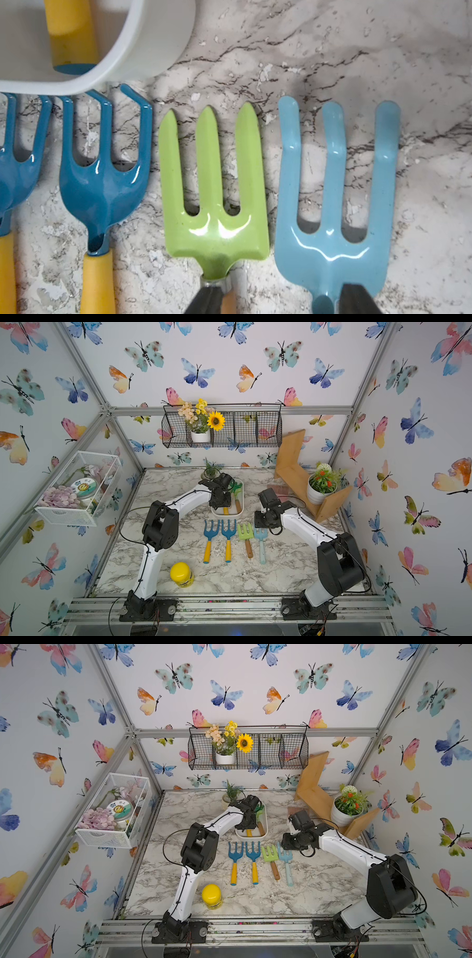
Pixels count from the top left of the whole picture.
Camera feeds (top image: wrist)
left or right of the gripper, the lime rake at (216,200)?
1: left
2: right
Answer: 1
tool tip to the light blue rake at (336,221), distance please
1: 9 centimetres
2: 5 centimetres
3: 16 centimetres
Answer: 1
If the hand keeps moving straight where it points, how far until the fingertips are level with the lime rake at (216,200)?
1: 17 centimetres
2: 9 centimetres
Answer: 2
